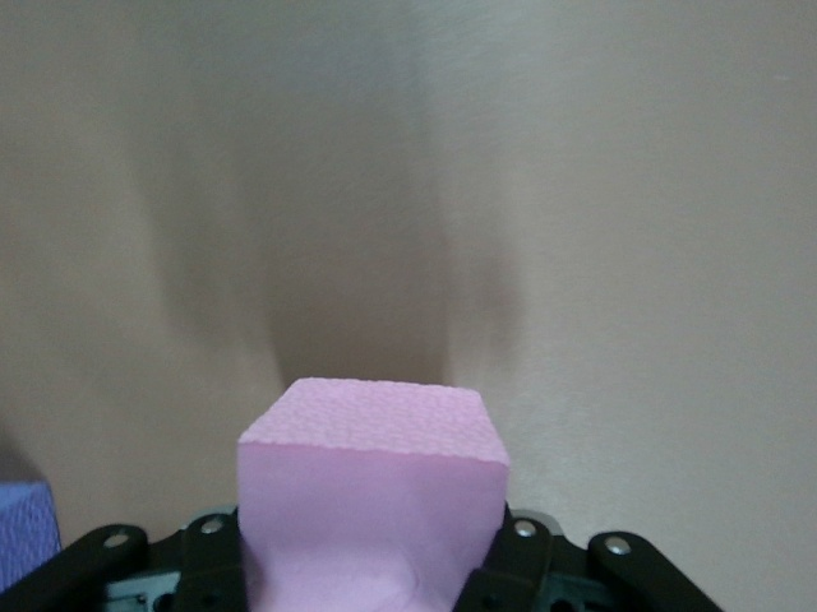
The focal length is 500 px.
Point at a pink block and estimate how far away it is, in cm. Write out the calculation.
Pixel: (373, 483)
Edges: (239, 495), (504, 495)
Apparent span = 504 - 239 = 265 px
Physical span ≈ 5.8 cm
Distance from the camera = focal length · physical span / apparent span = 500 · 5.8 / 265 = 10.9 cm
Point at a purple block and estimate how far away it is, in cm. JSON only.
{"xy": [29, 536], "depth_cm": 21.3}
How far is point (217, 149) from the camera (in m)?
0.20
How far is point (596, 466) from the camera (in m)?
0.20
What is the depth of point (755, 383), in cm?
19.6
